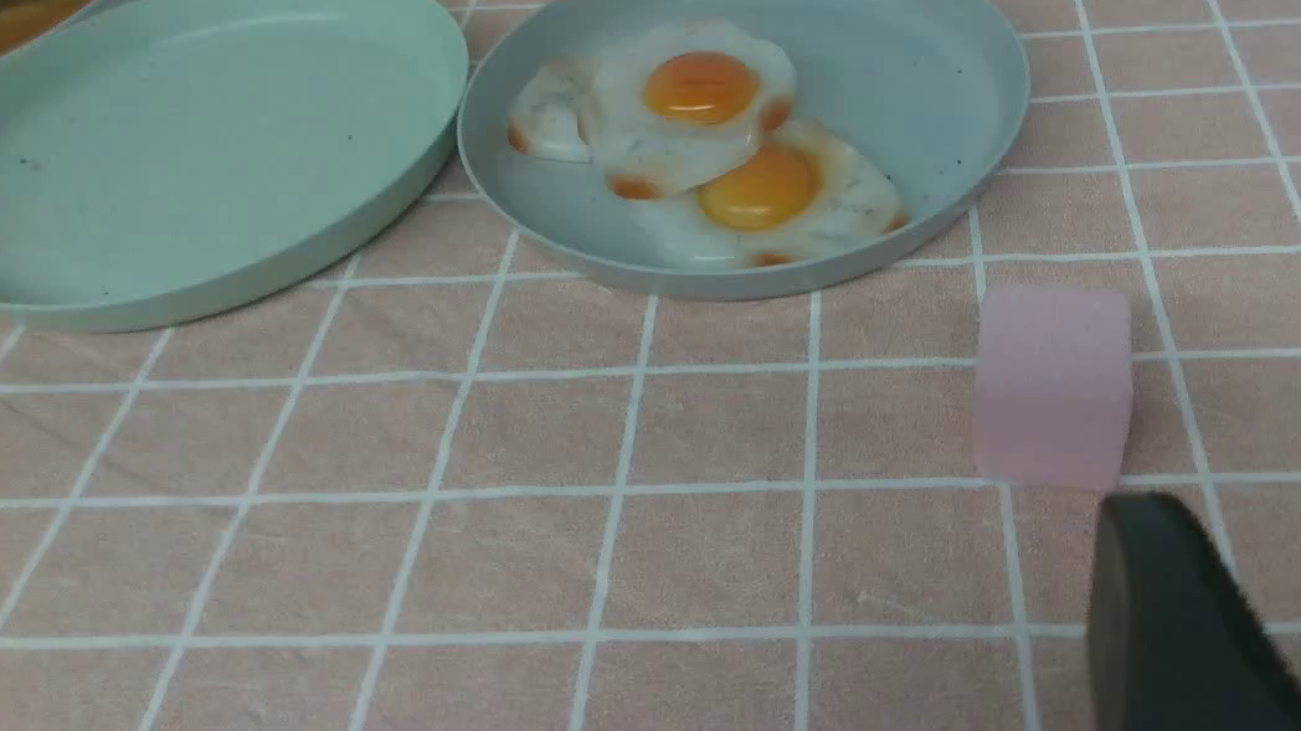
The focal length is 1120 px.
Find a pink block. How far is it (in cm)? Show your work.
Position in the image: (1054, 384)
Edge pixels: (1046, 484), (1062, 286)
Size in pixels = sqrt((1062 - 1046)^2 + (484 - 286)^2) = 199 px
True size ≈ 4.8 cm
Distance = focal length * true size / size in pixels = 1120 * 4.8 / 199 = 27.0 cm
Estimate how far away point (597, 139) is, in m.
0.362
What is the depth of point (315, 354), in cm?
32.6
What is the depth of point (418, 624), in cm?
26.0
